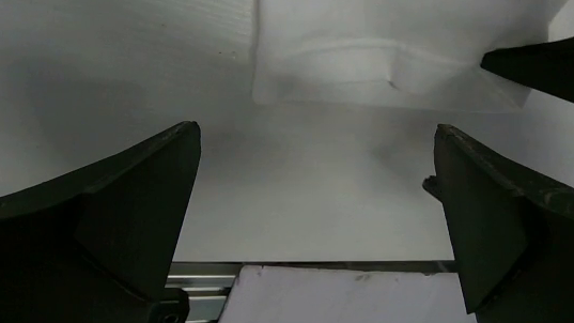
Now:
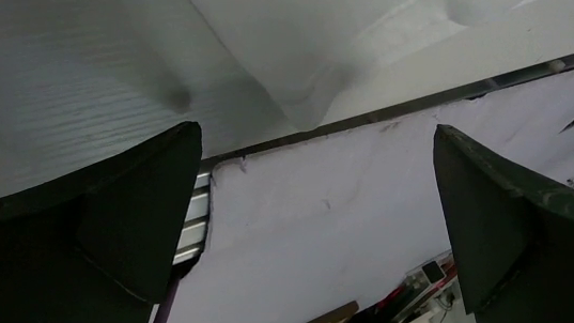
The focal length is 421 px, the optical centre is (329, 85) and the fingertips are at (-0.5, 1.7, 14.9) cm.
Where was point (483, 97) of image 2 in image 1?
[434, 276]
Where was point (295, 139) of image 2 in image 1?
[297, 264]
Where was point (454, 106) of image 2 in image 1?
[412, 277]
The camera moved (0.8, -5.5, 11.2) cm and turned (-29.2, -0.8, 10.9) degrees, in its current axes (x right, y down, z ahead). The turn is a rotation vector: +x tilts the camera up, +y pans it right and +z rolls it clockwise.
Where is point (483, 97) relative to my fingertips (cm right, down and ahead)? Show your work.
Match in image 1: (434, 276)
Lens distortion: small
Corrected for the turn = (434, 276) rotated by (29.2, 0.8, -10.9) degrees = (444, 29)
Shift in y = 29 - 97 = -68 px
Pixels from centre = 29 - 85 = -56 px
Depth = (focal length * move down - pixels from centre * move ahead) / shift = (421 * (-5.5) - (-56) * 11.2) / (-68) = (-2315.5 - (-627.2)) / (-68) = -1688.3 / (-68) = 24.8 cm
Right of the camera = (x - centre x) * depth / focal length = (483 - 329) * 24.8 / 421 = 9.1 cm
Down from the camera = (y - centre y) * depth / focal length = (97 - 85) * 24.8 / 421 = 0.7 cm
From the fingertips = (right, down, depth) - fingertips = (9.1, 0.7, 24.8) - (-0.5, 1.7, 14.9) = (9.6, -1.0, 9.9) cm
Between the fingers? no
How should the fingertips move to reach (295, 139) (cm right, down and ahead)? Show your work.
Match in image 1: (297, 264)
Lens distortion: small
Corrected for the turn = (297, 264) rotated by (29.2, 0.8, -10.9) degrees = (317, 43)
Shift in y = 43 - 139 = -96 px
Pixels from centre = 43 - 85 = -42 px
Depth = (focal length * move down - pixels from centre * move ahead) / shift = (421 * (-5.5) - (-42) * 11.2) / (-96) = (-2315.5 - (-470.4)) / (-96) = -1845.1 / (-96) = 19.2 cm
Right of the camera = (x - centre x) * depth / focal length = (295 - 329) * 19.2 / 421 = -1.6 cm
Down from the camera = (y - centre y) * depth / focal length = (139 - 85) * 19.2 / 421 = 2.5 cm
From the fingertips = (right, down, depth) - fingertips = (-1.6, 2.5, 19.2) - (-0.5, 1.7, 14.9) = (-1.1, 0.8, 4.3) cm
Between the fingers? no
